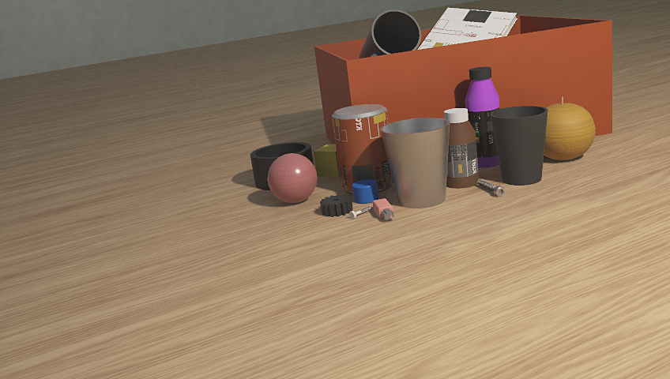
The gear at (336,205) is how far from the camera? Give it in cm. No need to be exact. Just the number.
81
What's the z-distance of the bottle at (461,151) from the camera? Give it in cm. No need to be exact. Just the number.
85
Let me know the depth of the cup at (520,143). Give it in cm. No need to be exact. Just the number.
82
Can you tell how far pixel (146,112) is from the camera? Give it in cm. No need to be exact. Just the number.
183
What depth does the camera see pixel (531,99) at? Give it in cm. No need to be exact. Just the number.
98
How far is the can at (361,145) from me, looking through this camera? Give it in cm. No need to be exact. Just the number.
86
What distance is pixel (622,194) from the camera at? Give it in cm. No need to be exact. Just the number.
77
